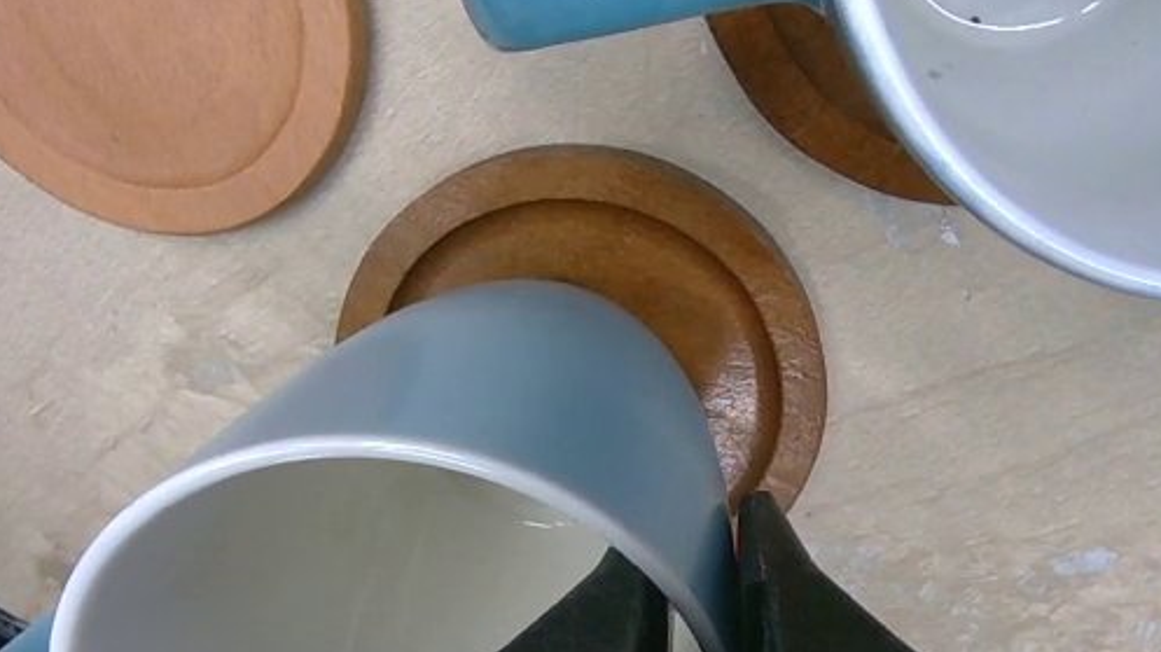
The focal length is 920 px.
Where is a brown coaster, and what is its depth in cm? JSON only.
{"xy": [617, 223], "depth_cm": 19.0}
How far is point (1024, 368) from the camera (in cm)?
20.9
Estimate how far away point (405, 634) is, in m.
0.162
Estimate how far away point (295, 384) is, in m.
0.120
